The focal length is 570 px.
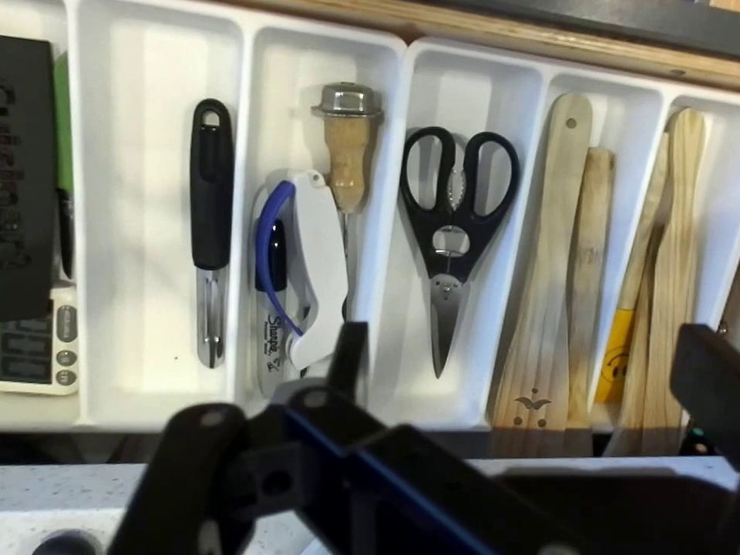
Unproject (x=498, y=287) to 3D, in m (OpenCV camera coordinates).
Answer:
(0.095, 0.007, 0.412)

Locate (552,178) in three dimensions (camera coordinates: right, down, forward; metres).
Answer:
(0.137, -0.074, 0.416)

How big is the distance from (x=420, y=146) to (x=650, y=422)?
0.965ft

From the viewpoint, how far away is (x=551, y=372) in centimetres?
42.7

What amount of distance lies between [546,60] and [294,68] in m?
0.166

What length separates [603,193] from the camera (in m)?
0.422

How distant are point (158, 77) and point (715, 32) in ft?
1.096

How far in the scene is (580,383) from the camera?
436mm

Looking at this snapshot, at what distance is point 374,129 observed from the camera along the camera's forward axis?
1.241 ft

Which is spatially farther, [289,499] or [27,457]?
[27,457]

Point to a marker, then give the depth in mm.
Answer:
[270,343], 417 mm

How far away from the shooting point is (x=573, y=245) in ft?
1.410

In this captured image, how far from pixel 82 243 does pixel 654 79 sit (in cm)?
39.6

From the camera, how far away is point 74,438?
1.370ft

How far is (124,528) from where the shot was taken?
8.4cm

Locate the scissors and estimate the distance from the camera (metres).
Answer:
(450, 266), 0.419 metres

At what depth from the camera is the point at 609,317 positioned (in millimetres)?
429

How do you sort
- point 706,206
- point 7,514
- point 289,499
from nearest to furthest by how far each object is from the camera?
point 289,499, point 7,514, point 706,206

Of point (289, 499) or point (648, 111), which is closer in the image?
point (289, 499)
